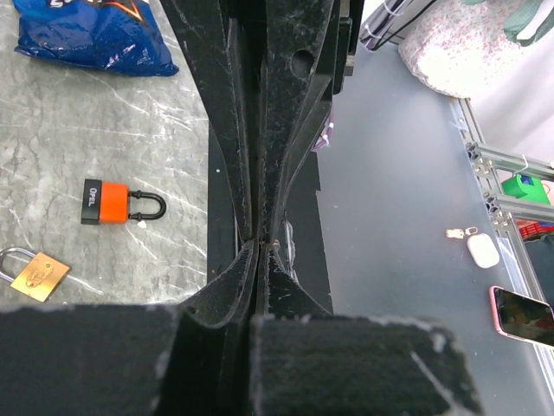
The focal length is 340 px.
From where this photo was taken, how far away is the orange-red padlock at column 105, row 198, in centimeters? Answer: The z-distance from the camera to the orange-red padlock at column 105, row 198 is 34.4 cm.
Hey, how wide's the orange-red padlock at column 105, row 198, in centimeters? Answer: The orange-red padlock at column 105, row 198 measures 4.1 cm across.
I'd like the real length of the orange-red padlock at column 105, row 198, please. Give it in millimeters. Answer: The maximum extent of the orange-red padlock at column 105, row 198 is roughly 83 mm.
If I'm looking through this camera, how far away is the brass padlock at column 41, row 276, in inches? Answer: Seen from the camera, the brass padlock at column 41, row 276 lies at a depth of 12.0 in.
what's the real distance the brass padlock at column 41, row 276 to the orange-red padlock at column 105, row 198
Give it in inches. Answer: The Euclidean distance from the brass padlock at column 41, row 276 to the orange-red padlock at column 105, row 198 measures 3.6 in.
